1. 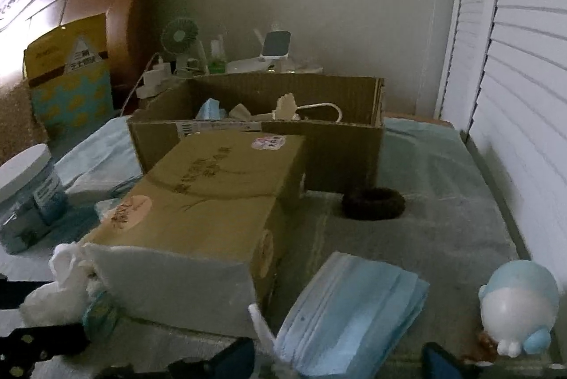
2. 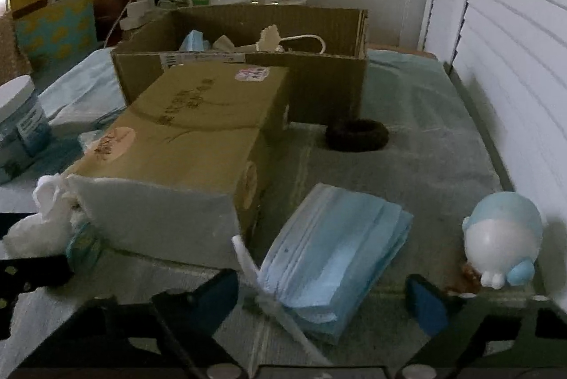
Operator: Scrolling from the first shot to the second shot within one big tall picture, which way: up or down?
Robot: down
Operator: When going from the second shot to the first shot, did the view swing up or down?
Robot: up
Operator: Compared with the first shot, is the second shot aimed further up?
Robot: no
